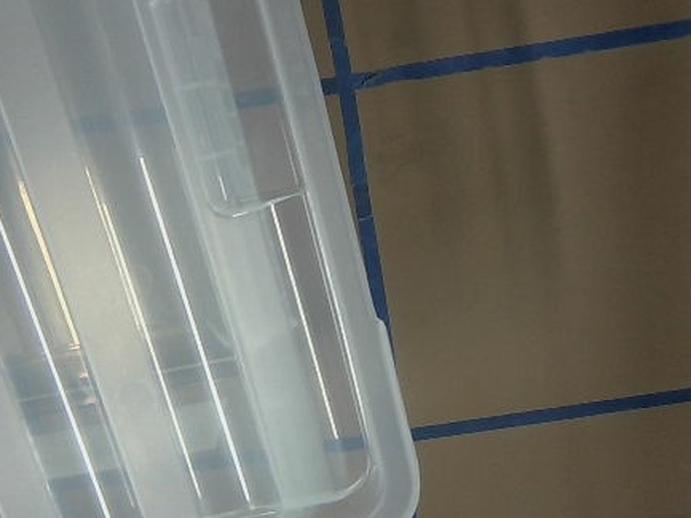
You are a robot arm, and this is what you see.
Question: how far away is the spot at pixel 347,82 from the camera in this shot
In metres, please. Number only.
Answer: 0.449

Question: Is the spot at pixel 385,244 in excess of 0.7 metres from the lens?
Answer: no

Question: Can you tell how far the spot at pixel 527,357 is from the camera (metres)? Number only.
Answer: 0.490

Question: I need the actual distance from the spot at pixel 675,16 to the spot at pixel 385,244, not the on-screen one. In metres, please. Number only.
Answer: 0.222

